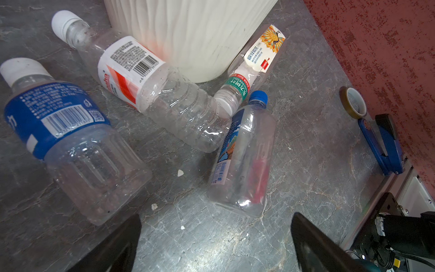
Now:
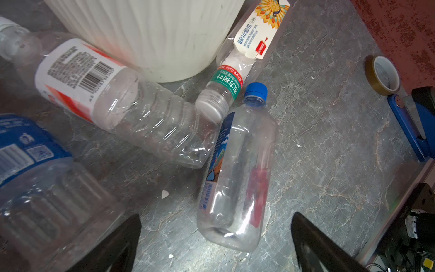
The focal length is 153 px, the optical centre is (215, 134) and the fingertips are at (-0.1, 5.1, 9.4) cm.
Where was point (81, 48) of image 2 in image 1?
[136, 43]
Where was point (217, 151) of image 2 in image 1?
[228, 139]
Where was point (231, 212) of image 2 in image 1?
[238, 192]
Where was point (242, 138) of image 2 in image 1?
[250, 128]
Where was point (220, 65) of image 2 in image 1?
[232, 73]
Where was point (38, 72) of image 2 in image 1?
[103, 55]
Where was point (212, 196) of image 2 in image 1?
[226, 171]
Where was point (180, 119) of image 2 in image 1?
[205, 106]
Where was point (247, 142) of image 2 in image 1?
[254, 132]
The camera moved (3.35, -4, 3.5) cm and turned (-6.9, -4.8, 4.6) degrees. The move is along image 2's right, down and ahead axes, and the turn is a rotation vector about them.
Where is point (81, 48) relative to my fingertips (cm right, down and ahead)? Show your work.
In image 1: (136, 43)
Lens distortion: small
With the camera's turn undone = (136, 43) rotated by (6.9, 4.8, -4.6) degrees = (138, 27)
Parallax in x = 138 - 81 = 57 px
Pixels from centre = 138 - 215 = -77 px
Depth = (focal length * move right - pixels from centre * move ahead) / parallax = (153 * 3.35 - (-77) * 3.5) / 57 = (512.55 - (-269.5)) / 57 = 782.05 / 57 = 13.7 cm
Right of the camera ≈ -12.0 cm
Down from the camera ≈ -7.2 cm
From the fingertips = (right, down, depth) - fingertips = (-12.0, -7.2, 13.7) - (-0.1, 5.1, 9.4) = (-11.9, -12.3, 4.3) cm
Between the fingers? no
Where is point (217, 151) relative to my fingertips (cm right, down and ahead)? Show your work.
In image 1: (228, 139)
Lens distortion: small
With the camera's turn undone = (228, 139) rotated by (6.9, 4.8, -4.6) degrees = (241, 119)
Parallax in y = 119 - 151 = -32 px
Pixels from centre = 119 - 134 = -15 px
Depth = (focal length * move down - pixels from centre * move ahead) / parallax = (153 * (-4) - (-15) * 3.5) / (-32) = (-612 - (-52.5)) / (-32) = -559.5 / (-32) = 17.5 cm
Right of the camera ≈ 0.1 cm
Down from the camera ≈ 1.8 cm
From the fingertips = (right, down, depth) - fingertips = (0.1, 1.8, 17.5) - (-0.1, 5.1, 9.4) = (0.2, -3.3, 8.1) cm
Between the fingers? no
